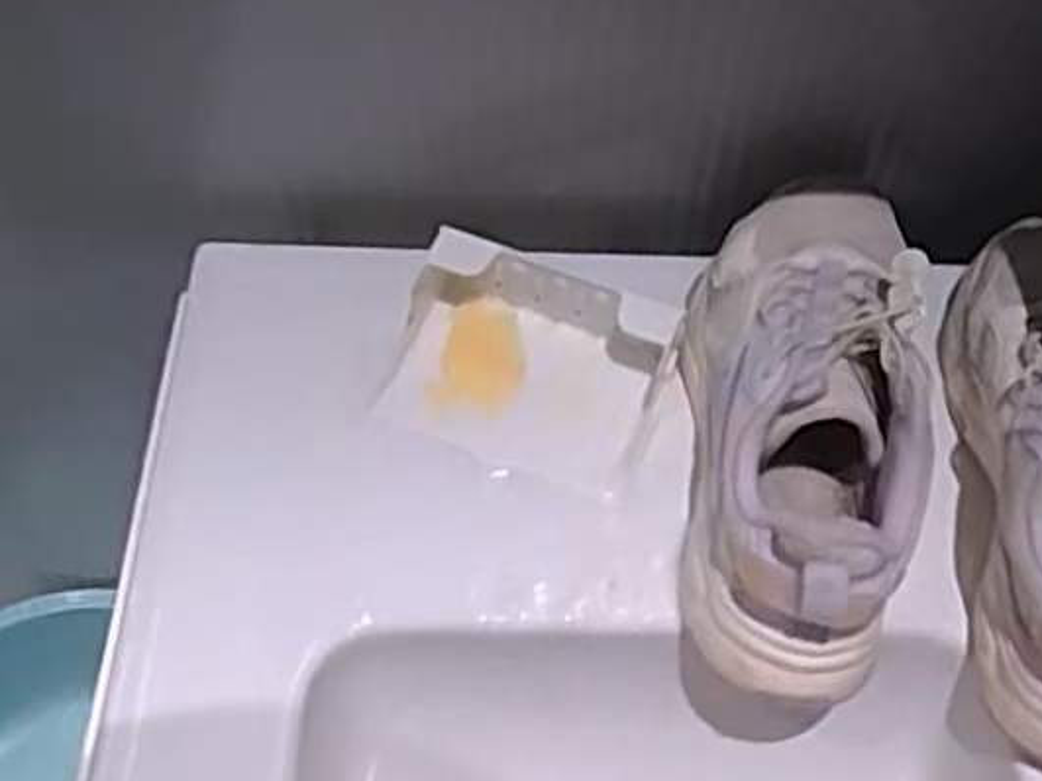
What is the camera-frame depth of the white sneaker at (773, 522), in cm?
53.5
